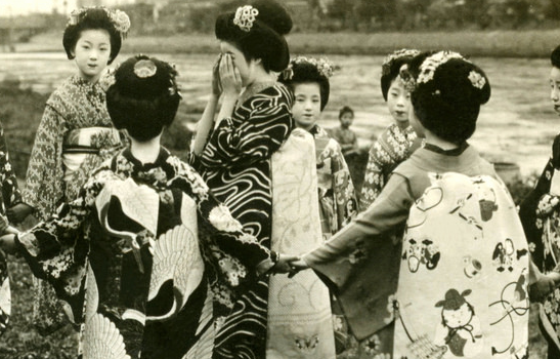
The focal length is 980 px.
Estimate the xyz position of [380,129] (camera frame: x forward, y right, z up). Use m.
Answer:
(8.07, 0.81, 0.40)

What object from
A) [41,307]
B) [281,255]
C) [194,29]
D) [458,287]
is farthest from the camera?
[194,29]

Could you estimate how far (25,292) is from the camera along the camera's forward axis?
23.5ft

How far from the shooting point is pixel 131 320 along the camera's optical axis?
3.81 meters

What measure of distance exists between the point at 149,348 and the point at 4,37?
216 inches

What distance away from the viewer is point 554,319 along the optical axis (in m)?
4.47

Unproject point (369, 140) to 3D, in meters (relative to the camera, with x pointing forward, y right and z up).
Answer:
(8.08, 0.72, 0.32)

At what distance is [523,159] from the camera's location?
7.66m

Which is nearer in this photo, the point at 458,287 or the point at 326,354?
the point at 458,287

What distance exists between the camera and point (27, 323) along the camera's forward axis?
21.2 feet

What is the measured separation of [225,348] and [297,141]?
3.74ft

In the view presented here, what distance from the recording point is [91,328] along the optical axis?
384 centimetres

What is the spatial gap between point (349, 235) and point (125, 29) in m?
2.20

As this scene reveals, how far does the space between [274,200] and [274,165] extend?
179mm

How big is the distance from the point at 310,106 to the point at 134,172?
196 centimetres

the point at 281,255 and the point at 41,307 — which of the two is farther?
the point at 41,307

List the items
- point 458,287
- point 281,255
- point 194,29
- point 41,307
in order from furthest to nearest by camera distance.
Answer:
point 194,29 → point 41,307 → point 281,255 → point 458,287

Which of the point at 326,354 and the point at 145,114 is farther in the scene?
the point at 326,354

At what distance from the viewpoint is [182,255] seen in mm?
3961

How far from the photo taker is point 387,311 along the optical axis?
13.2 feet

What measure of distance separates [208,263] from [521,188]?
4.22 m

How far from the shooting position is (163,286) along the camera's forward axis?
153 inches

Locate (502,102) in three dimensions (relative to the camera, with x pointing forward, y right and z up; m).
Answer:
(7.73, 1.71, 0.59)
